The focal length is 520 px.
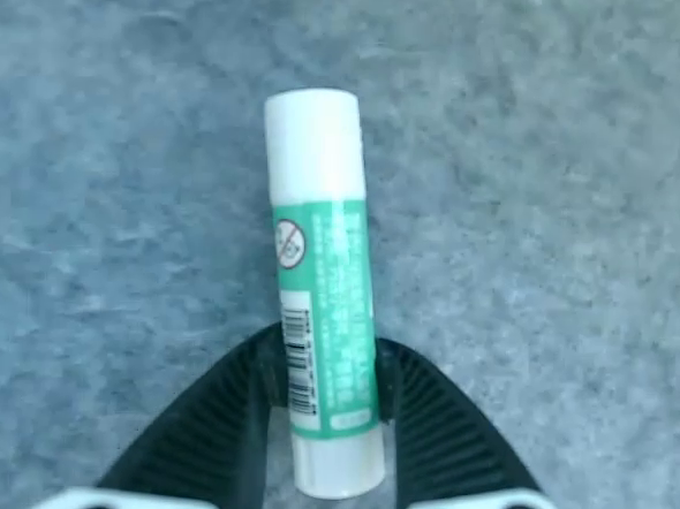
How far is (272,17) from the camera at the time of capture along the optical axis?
13.0cm

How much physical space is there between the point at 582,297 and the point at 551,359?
0.057 ft

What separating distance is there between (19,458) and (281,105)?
0.11m

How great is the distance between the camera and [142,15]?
0.13 meters

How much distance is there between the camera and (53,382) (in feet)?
0.43

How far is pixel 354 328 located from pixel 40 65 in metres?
0.10

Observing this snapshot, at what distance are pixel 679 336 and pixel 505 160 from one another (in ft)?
0.20

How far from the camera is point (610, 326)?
12.8 centimetres

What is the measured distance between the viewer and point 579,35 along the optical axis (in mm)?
129

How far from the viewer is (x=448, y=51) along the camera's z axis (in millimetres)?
129

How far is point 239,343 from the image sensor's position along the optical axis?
0.13m

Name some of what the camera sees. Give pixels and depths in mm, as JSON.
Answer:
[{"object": "green-and-white glue stick", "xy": [320, 282], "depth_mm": 107}]

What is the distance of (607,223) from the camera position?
5.04 inches

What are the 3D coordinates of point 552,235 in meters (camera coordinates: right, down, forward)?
(0.053, -0.005, 0.128)

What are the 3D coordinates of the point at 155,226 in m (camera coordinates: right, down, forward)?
(-0.045, -0.007, 0.130)
